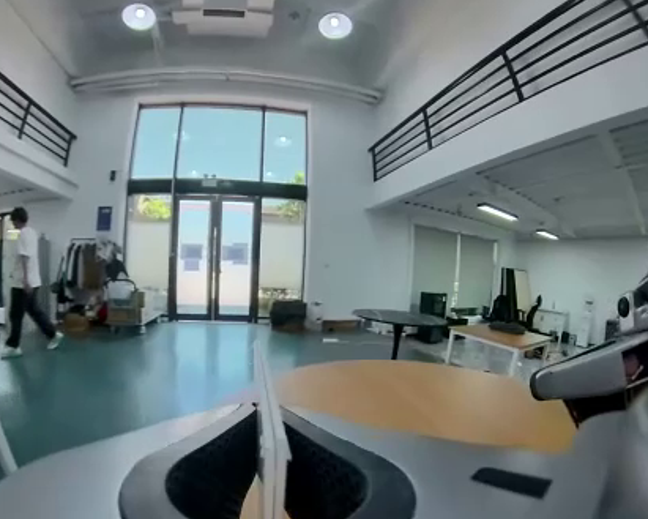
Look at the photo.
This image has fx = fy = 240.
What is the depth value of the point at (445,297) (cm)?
Approximately 432.5 centimeters.
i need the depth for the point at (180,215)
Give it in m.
3.371 meters from the camera.
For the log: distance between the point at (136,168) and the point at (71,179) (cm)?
roughly 106.9 centimeters
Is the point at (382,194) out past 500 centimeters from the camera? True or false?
False
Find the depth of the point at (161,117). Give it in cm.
Approximately 323.3 centimeters.
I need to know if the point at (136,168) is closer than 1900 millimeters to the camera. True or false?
False
